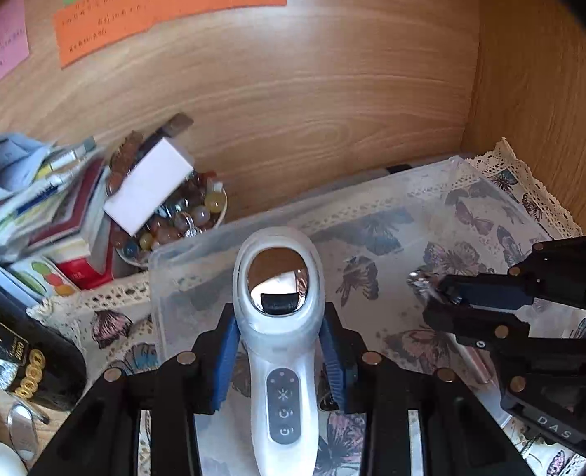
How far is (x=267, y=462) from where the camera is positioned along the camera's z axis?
0.074 meters

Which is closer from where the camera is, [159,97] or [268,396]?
[268,396]

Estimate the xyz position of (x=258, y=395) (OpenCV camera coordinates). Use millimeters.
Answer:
(-14, 65, 90)

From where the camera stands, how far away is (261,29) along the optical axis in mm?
167

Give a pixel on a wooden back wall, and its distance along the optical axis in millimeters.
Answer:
(301,103), 233 millimeters

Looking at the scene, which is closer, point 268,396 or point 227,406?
point 268,396

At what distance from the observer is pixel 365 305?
0.579 ft

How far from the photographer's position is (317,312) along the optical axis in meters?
0.102

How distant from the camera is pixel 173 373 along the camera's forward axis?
6.4 centimetres

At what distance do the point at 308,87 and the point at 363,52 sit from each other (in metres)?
0.078

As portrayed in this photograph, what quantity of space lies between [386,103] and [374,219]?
154mm

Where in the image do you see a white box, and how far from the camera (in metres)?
[149, 186], 0.155 metres

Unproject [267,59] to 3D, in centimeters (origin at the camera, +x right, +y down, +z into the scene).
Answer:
(-2.1, -16.4, 18.9)

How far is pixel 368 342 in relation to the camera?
0.512ft

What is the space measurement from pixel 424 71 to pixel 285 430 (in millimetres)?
381

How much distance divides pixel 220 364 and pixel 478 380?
0.560 ft

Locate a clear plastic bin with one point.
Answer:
[182, 252]

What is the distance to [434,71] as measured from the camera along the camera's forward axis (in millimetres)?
247

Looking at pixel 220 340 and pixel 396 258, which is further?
pixel 396 258

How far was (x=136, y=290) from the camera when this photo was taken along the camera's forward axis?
0.160 meters
